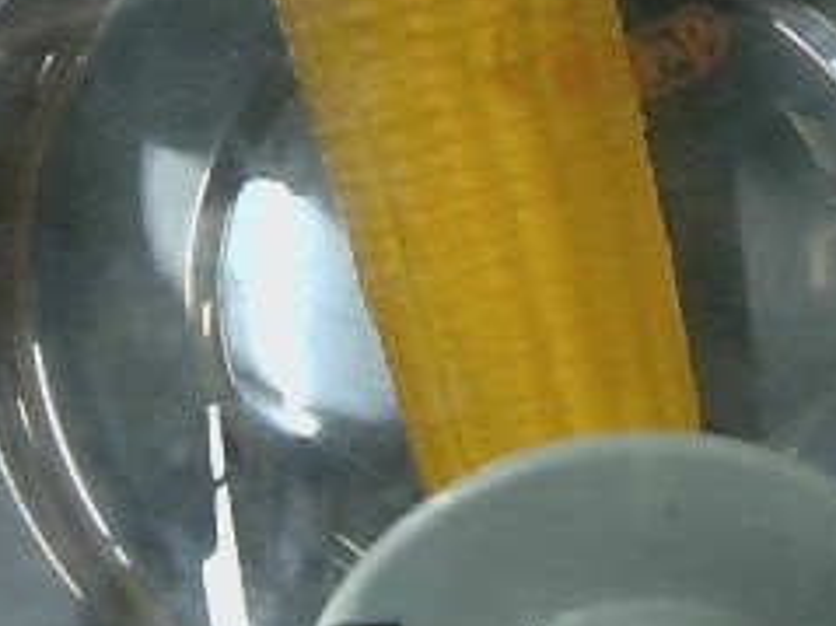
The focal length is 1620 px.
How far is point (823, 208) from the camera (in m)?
0.29
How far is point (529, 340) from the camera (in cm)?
23.2
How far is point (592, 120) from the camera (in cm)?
22.9
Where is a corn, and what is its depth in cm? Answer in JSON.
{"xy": [501, 222], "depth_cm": 22.8}
